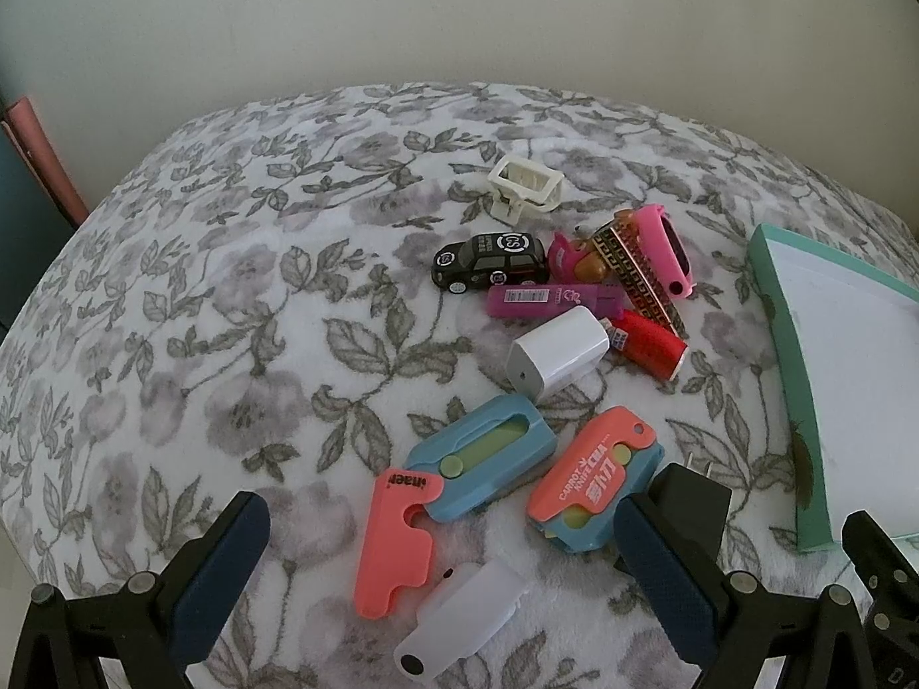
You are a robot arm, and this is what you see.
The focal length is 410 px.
Query: Which one is more distant from the lens: the black toy car or the red tube at (650, 344)?
Result: The black toy car
Query: Which one is more distant from the lens: the purple marker or the white charger cube?
Result: The purple marker
Query: Which one is more distant from the lens: the white tube at (464, 617) or the coral-and-blue cutter at (592, 478)?
Result: The coral-and-blue cutter
Query: Which one is more distant from the lens: the pink watch or the flowered blanket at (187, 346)?
Result: The flowered blanket
Query: Please estimate how far the white charger cube at (557, 355) lies from the coral-and-blue cutter at (592, 478).
Result: 58 mm
Query: What's the physical length of the black toy car?
Result: 71 mm
Query: What's the distance to the patterned bar from the camera position?
Result: 202 mm
